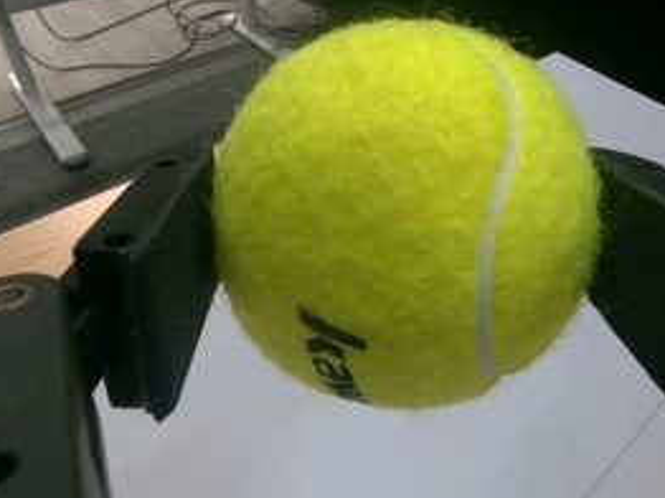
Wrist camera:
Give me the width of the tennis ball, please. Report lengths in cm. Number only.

6.6

